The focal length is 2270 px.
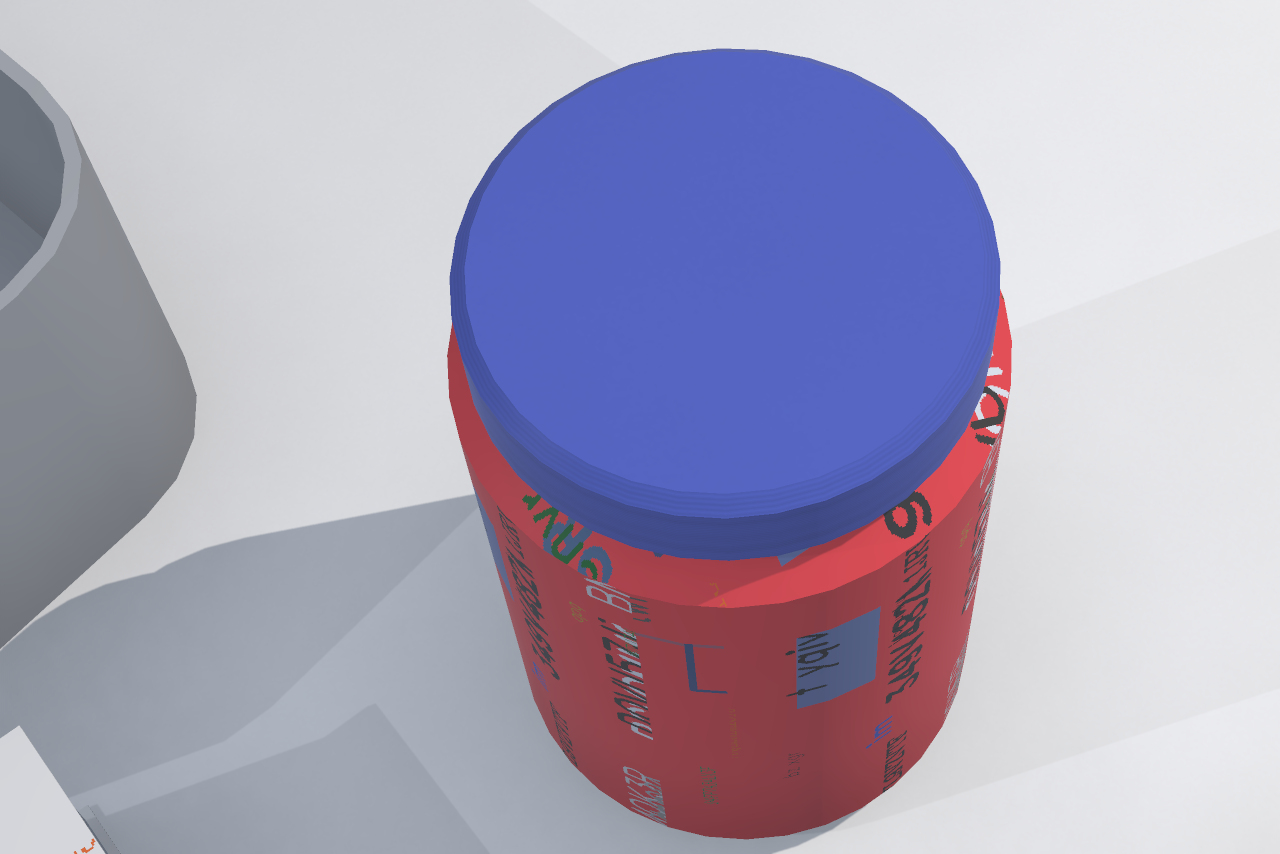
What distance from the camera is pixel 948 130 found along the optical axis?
1.314ft

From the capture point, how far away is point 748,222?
261 millimetres

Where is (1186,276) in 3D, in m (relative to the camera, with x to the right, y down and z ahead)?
(0.092, -0.025, 0.384)

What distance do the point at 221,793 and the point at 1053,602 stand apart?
13.3cm

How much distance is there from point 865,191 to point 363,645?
0.14 metres

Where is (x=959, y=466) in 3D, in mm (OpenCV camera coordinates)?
(37, 5, 265)

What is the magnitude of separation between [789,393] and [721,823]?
0.332 ft

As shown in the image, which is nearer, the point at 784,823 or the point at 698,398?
the point at 698,398

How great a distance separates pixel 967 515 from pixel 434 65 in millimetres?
178

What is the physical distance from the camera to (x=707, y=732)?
29.7 cm

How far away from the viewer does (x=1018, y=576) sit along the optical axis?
0.36 meters

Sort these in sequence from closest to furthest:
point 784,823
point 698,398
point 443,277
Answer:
point 698,398, point 784,823, point 443,277

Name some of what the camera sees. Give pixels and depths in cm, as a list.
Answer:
- jar [733,429]: 24.8 cm

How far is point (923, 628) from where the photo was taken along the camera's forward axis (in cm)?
29.0

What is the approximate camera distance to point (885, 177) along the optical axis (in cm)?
26.3

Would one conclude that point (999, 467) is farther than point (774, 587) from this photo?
Yes

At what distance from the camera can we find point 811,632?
0.27 meters

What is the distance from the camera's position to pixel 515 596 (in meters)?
0.30
